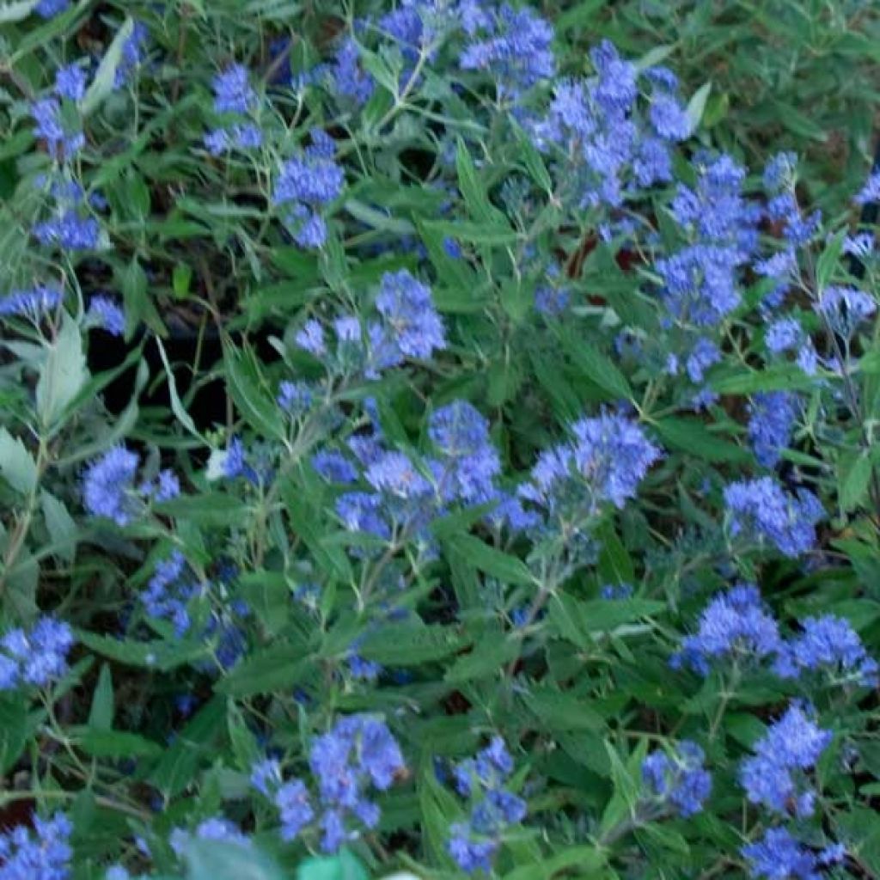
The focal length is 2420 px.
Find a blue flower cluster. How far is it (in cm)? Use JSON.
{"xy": [614, 130], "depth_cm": 112.2}
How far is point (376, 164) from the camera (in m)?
1.32
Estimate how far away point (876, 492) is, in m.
1.16
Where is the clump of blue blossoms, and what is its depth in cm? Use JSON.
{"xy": [335, 781], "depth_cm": 92.4}
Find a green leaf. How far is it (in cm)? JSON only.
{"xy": [61, 373], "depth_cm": 113.6}
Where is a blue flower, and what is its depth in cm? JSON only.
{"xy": [592, 465], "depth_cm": 98.4}
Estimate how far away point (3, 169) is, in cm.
131.2
